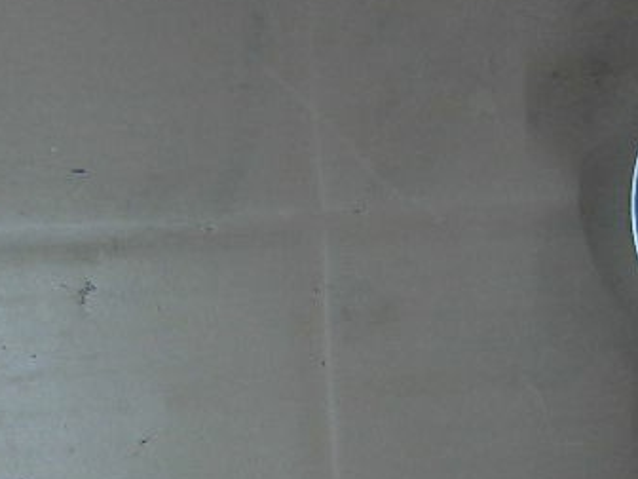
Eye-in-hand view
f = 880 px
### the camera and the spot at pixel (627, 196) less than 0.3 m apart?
no

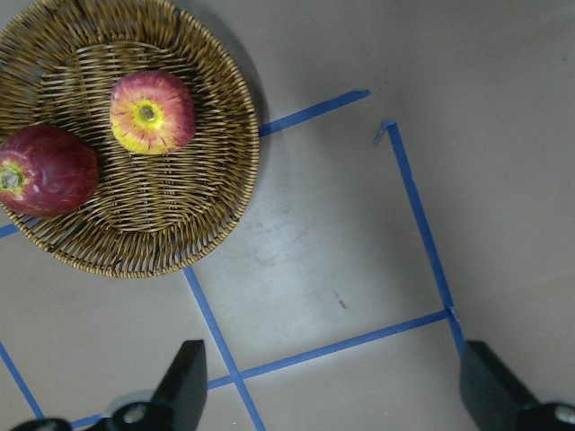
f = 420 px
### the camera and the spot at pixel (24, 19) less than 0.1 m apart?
no

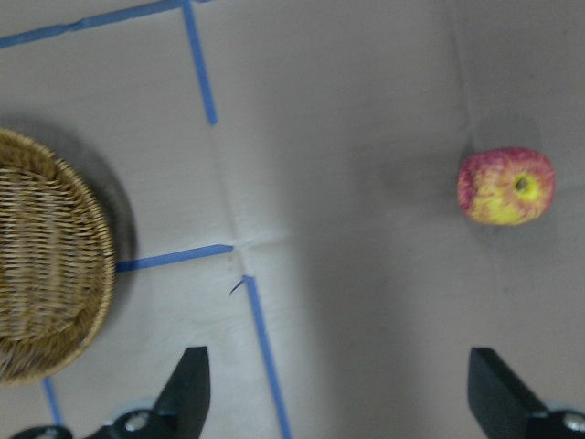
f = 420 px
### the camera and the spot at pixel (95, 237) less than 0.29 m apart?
no

